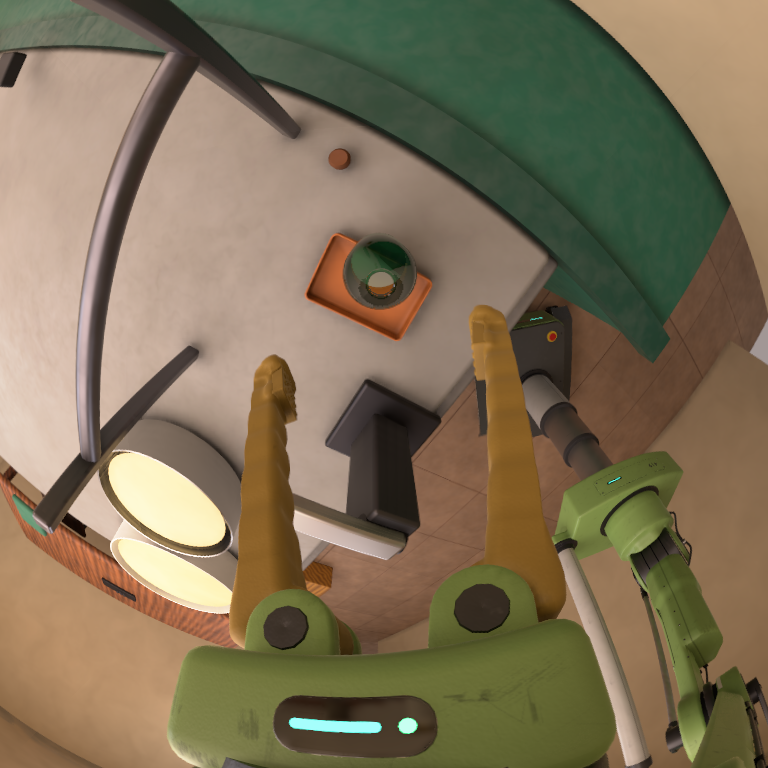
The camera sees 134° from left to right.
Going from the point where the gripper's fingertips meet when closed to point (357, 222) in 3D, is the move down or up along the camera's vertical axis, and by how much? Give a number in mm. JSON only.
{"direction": "up", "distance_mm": 242}

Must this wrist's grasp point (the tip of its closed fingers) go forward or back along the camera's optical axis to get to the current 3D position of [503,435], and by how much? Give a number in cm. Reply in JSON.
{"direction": "back", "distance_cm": 9.1}

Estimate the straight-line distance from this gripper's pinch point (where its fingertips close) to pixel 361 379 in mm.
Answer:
454

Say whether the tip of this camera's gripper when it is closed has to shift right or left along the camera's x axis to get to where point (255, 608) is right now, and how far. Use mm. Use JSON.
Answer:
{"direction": "left", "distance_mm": 22}

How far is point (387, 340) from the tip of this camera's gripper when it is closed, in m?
0.419

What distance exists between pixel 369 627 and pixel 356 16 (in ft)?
15.306

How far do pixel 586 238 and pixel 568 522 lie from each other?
2.267 feet

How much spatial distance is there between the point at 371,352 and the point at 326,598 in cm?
315.7

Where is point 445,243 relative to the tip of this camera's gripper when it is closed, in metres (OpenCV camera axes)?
(0.105, -0.215, 0.332)

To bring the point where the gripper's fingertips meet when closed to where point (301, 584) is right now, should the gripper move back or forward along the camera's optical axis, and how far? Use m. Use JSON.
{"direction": "back", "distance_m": 0.106}

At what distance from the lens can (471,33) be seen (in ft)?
1.068

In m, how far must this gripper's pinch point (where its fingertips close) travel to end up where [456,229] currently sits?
0.417

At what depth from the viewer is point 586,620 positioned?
20.44 inches

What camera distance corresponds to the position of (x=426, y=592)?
274.7 centimetres

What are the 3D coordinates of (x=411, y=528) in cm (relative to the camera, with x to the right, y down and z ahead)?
(3.9, 20.7, 43.8)

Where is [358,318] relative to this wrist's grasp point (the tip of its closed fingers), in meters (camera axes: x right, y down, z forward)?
(-0.041, -0.094, 0.380)

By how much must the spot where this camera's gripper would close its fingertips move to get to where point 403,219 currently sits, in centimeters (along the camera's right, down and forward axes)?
(3.4, -24.7, 31.2)

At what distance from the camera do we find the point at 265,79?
35.0cm

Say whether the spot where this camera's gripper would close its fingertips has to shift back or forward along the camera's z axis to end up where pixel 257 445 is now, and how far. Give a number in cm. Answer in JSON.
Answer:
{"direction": "back", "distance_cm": 6.7}

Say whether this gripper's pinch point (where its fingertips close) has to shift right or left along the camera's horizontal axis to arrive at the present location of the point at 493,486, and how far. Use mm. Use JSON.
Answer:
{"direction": "right", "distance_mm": 28}
